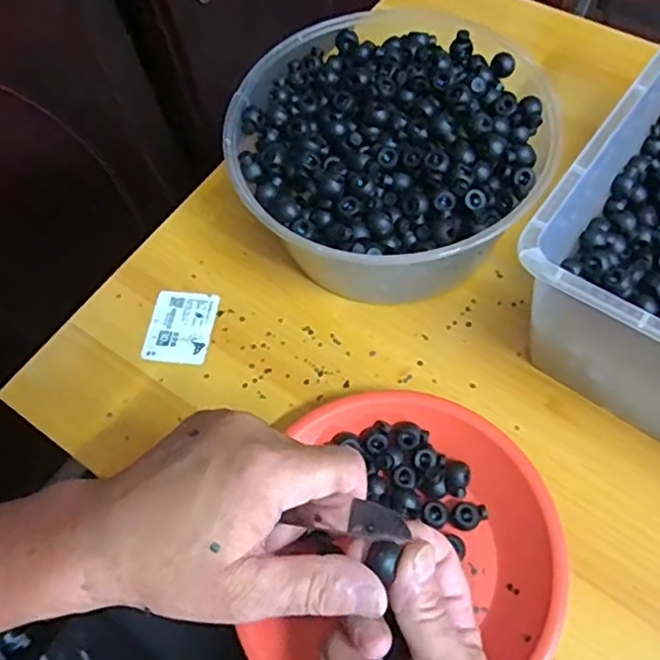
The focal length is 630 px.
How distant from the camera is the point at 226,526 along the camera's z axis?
0.857ft

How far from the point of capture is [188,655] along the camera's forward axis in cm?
46.0

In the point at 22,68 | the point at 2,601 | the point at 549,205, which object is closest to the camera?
the point at 2,601

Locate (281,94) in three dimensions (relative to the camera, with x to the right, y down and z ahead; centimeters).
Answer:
(-3.7, -17.7, 46.9)

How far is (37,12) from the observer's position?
53.6cm

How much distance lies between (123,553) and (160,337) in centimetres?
23.6

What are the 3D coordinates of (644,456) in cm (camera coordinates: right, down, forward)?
(20.5, 8.3, 40.7)

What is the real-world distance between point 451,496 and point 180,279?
264mm

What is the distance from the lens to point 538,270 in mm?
320

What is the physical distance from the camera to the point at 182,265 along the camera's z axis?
504 millimetres

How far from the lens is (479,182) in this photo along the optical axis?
1.347 ft

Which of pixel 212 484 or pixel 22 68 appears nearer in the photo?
pixel 212 484

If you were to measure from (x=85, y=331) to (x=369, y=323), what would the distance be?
21.9 centimetres

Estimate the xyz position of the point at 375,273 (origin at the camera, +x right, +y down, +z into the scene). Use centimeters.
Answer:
(3.0, -3.7, 41.0)

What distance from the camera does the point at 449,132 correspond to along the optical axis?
0.418 metres

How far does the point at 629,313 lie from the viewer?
0.304 meters

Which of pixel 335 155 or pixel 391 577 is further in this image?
pixel 335 155

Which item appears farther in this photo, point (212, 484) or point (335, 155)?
point (335, 155)

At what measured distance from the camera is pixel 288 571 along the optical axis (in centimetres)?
26.5

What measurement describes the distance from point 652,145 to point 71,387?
17.98 inches

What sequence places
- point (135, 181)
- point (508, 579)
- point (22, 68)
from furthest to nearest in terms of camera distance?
point (135, 181) > point (22, 68) > point (508, 579)

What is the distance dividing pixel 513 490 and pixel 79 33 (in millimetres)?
544

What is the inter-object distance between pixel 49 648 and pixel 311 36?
0.427 metres
